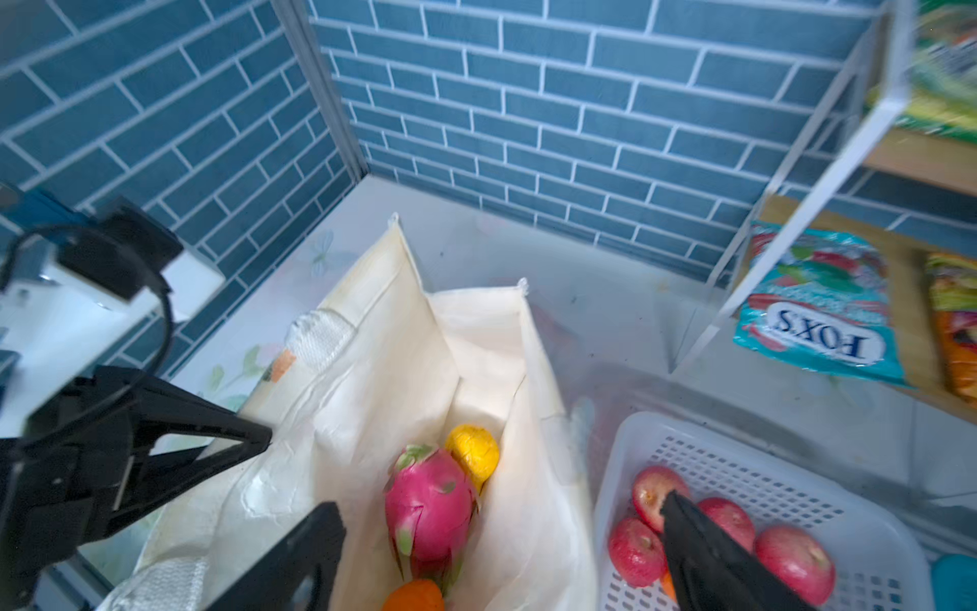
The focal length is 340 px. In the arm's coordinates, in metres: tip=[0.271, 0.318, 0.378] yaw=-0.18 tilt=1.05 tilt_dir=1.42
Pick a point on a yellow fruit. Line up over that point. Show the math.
Yellow fruit: pixel (472, 449)
Going straight down, the gripper lands at: (512, 552)
Gap right in the picture ≈ -0.038 m
Gap up in the picture ≈ 0.085 m
Picture right, in the arm's axes = (cos(yaw), sin(yaw)) = (cos(-0.18), sin(-0.18)) = (0.984, -0.179)
Picture up, in the arm's axes = (-sin(yaw), cos(yaw)) = (0.179, 0.984)
Move = gap right · picture right + gap up · picture up = -0.038 · (0.984, -0.179) + 0.085 · (0.179, 0.984) = (-0.022, 0.090) m
New position = tip + move = (0.271, 0.318) + (-0.022, 0.090) = (0.249, 0.408) m
Distance to move = √((-0.022)² + 0.090²) = 0.093 m
Lined up before moving (within 0.02 m)? 0.093 ≥ 0.02, so no
